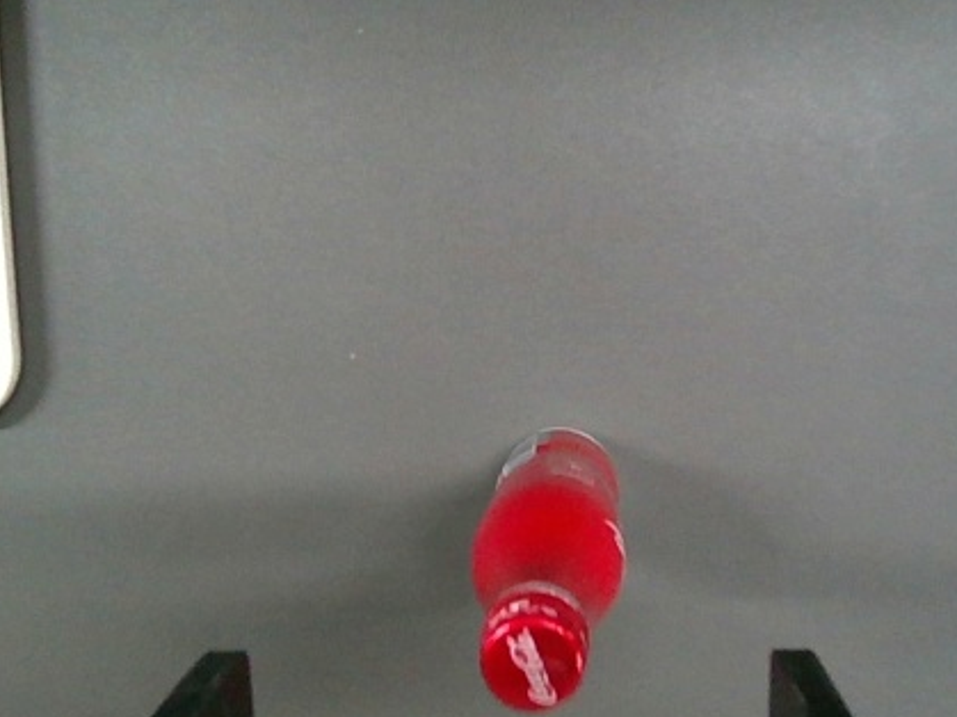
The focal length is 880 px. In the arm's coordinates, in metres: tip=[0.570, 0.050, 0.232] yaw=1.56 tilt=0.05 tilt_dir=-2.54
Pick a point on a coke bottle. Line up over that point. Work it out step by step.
Coke bottle: pixel (547, 572)
Going straight down, the gripper lands at: (542, 479)
Offset right in the image ~ 0.004 m
Offset up in the image ~ -0.015 m
Image right, in the arm's axes = (cos(yaw), sin(yaw)) = (cos(1.56), sin(1.56)) = (0.011, 1.000)
Image up, in the arm's axes = (-sin(yaw), cos(yaw)) = (-1.000, 0.011)
Move = offset right * image right + offset up * image up = 0.004 * (0.011, 1.000) + (-0.015) * (-1.000, 0.011) = (0.015, 0.004) m
New position = tip + move = (0.570, 0.050) + (0.015, 0.004) = (0.585, 0.054) m
Length of the move = sqrt(0.015**2 + 0.004**2) = 0.016 m
Lined up to begin with (within 0.02 m)? 0.016 < 0.02, so yes
